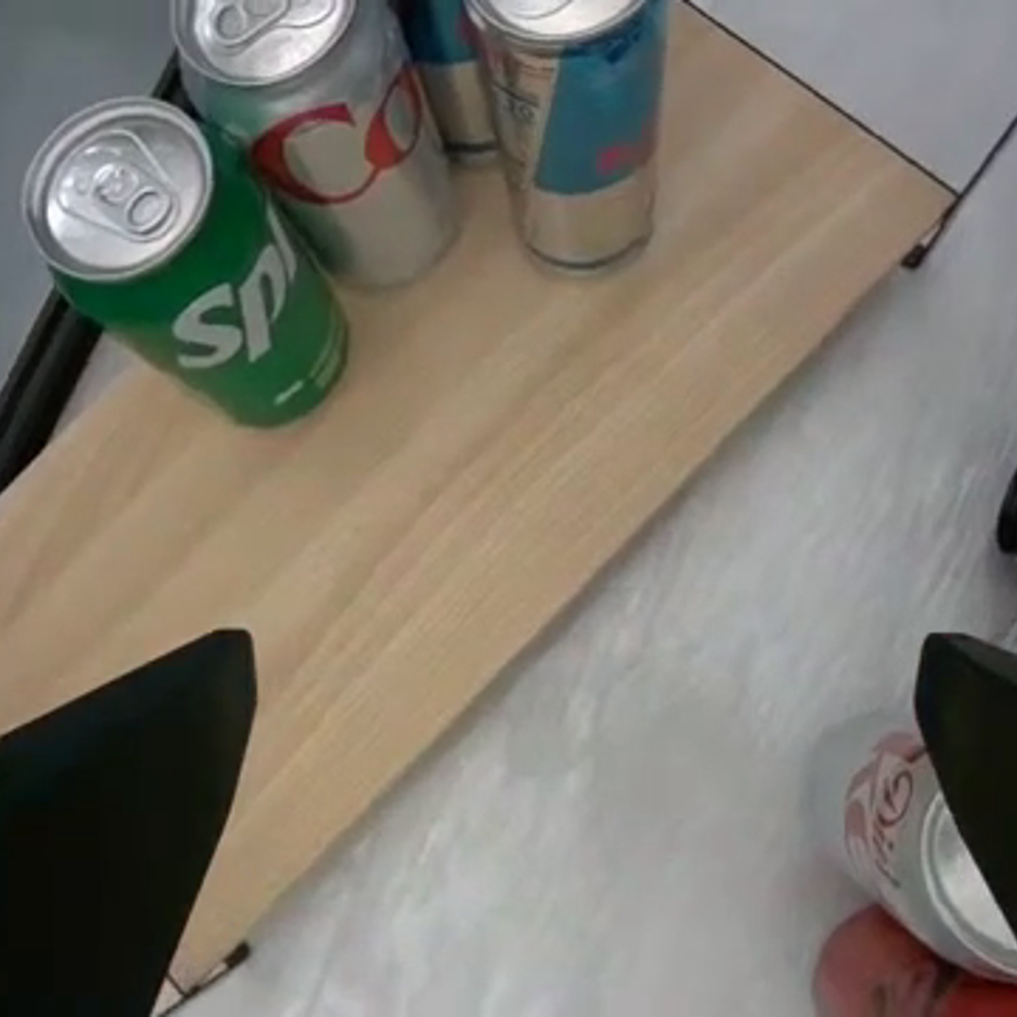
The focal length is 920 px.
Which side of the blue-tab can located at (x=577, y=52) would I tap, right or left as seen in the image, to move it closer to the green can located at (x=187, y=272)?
right

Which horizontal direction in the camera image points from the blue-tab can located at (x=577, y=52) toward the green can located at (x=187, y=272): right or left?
left

